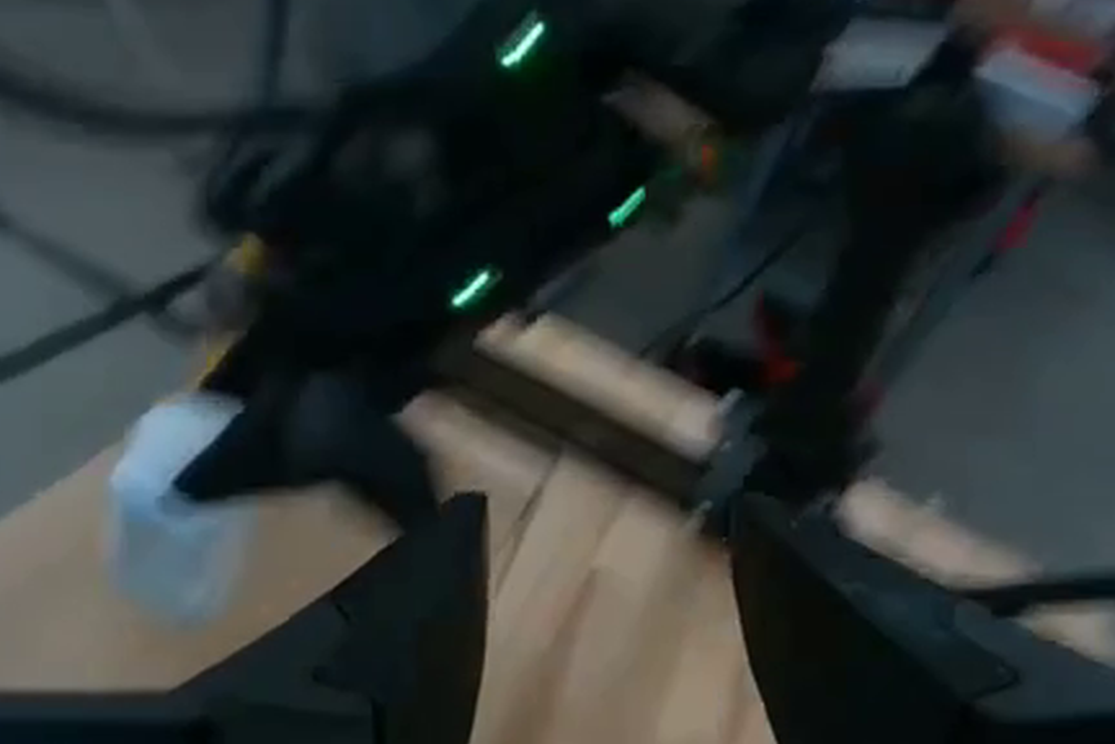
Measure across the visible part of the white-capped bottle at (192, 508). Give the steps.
Physical size ≈ 5.0 cm
Edge pixels: (112, 508), (254, 508)
Size in the image = 254 − 112 = 142 px
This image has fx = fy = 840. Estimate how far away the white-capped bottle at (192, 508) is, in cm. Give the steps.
Depth = focal length × physical size / size in the image = 840 × 5.0 / 142 = 29.6 cm
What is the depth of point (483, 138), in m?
0.249
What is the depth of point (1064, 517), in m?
2.627
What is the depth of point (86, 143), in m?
2.508
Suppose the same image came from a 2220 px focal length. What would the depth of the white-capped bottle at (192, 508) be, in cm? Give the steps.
Depth = focal length × physical size / size in the image = 2220 × 5.0 / 142 = 78.2 cm
